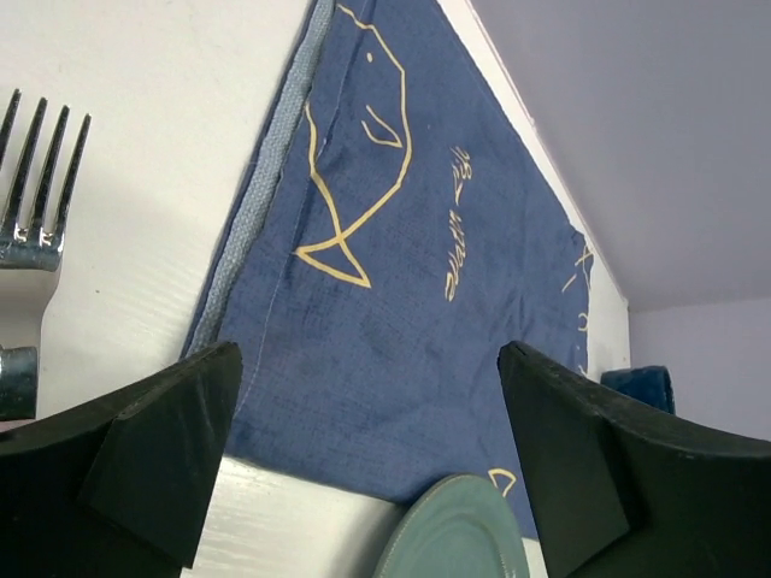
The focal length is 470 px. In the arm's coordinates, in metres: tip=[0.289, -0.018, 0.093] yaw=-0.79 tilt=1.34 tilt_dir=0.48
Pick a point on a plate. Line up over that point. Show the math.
Plate: at (459, 530)
Where the gripper would land: (220, 371)
Gap right in the picture ~ 0.191 m
Gap up in the picture ~ -0.086 m
Picture right, in the arm's axes = (cos(yaw), sin(yaw)) = (cos(-0.79), sin(-0.79)) = (0.704, -0.710)
Picture up, in the arm's axes = (-sin(yaw), cos(yaw)) = (0.710, 0.704)
Move = gap right * picture right + gap up * picture up = 0.191 * (0.704, -0.710) + (-0.086) * (0.710, 0.704) = (0.073, -0.196) m
Goal = tip + move = (0.289, -0.018) + (0.073, -0.196) = (0.362, -0.214) m
Distance to move = sqrt(0.073**2 + (-0.196)**2) = 0.209 m
Lined up already (within 0.02 m)? 0.209 >= 0.02, so no
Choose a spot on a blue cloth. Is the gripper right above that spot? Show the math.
Blue cloth: at (416, 247)
Where the gripper would land: (220, 371)
Gap right in the picture ~ 0.132 m
Gap up in the picture ~ 0.097 m
Picture right, in the arm's axes = (cos(yaw), sin(yaw)) = (cos(-0.79), sin(-0.79)) = (0.704, -0.710)
Picture up, in the arm's axes = (-sin(yaw), cos(yaw)) = (0.710, 0.704)
Move = gap right * picture right + gap up * picture up = 0.132 * (0.704, -0.710) + 0.097 * (0.710, 0.704) = (0.162, -0.025) m
Goal = tip + move = (0.289, -0.018) + (0.162, -0.025) = (0.451, -0.043) m
Distance to move = sqrt(0.162**2 + (-0.025)**2) = 0.164 m
Lined up (within 0.02 m)? 0.164 >= 0.02, so no
